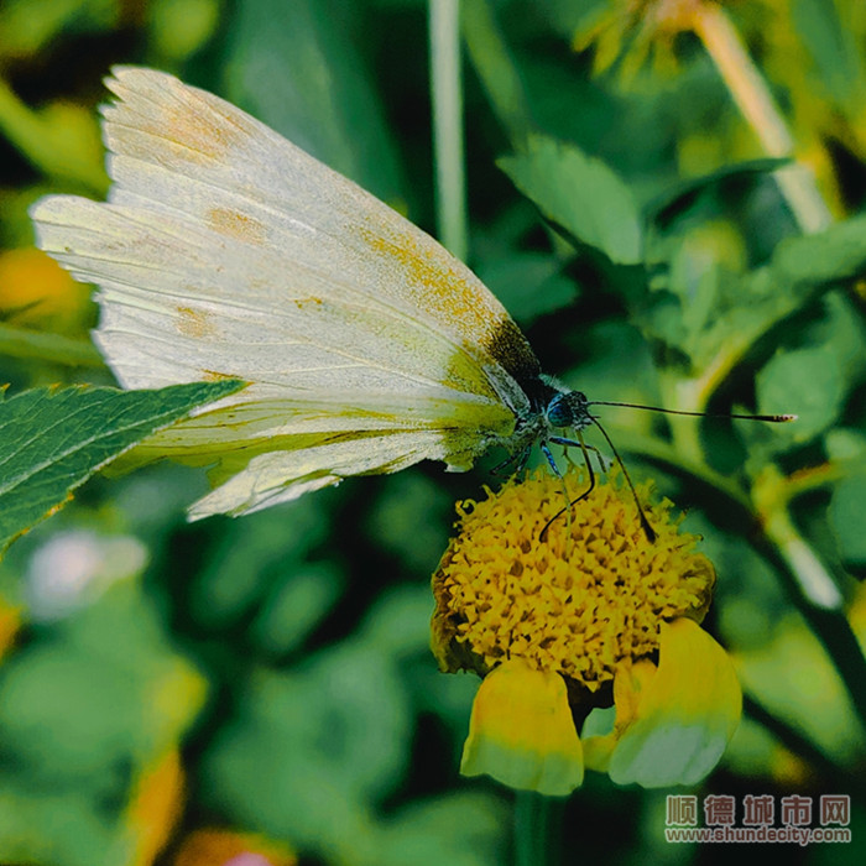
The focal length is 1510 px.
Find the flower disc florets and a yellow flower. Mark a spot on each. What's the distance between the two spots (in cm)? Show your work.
Flower disc florets: pixel (564, 579), depth ≈ 6.9 cm
Yellow flower: pixel (583, 638), depth ≈ 6.8 cm
Gap across the image ≈ 0.3 cm
Depth gap = 6.9 − 6.8 = 0.1 cm
Total distance = √(gap across the image² + depth gap²) = √(0.3² + 0.1²) = 0.3 cm
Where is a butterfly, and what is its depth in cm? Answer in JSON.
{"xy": [288, 309], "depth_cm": 8.2}
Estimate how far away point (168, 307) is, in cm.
8.2
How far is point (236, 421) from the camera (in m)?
0.081
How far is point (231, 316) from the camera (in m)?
0.082
